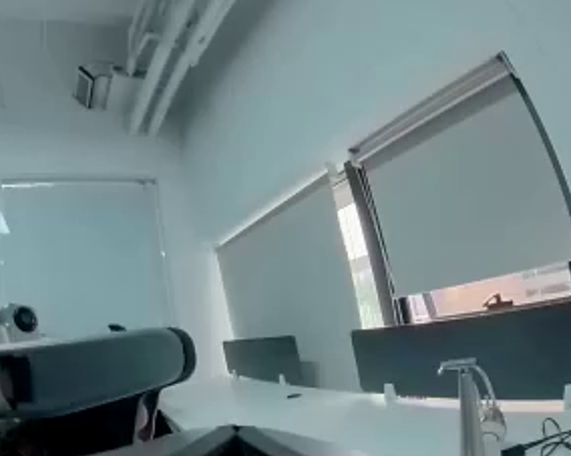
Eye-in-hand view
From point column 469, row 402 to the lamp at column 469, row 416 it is 2.1 cm.
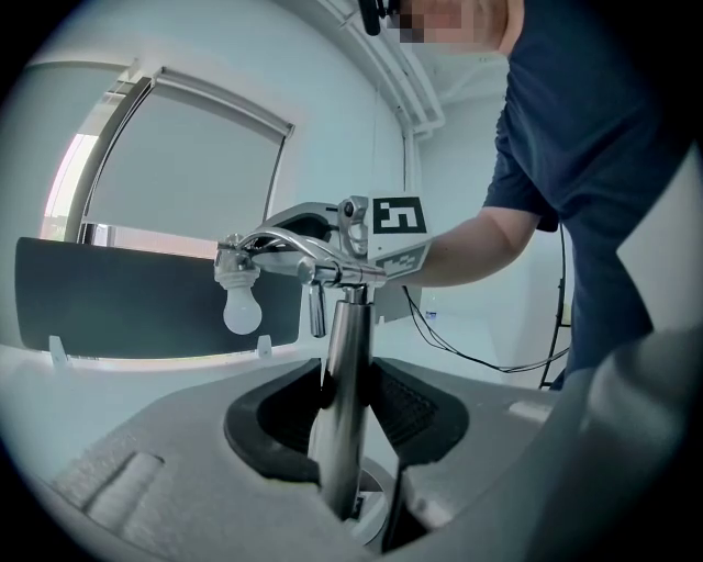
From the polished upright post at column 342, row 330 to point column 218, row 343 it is 42.7 cm.
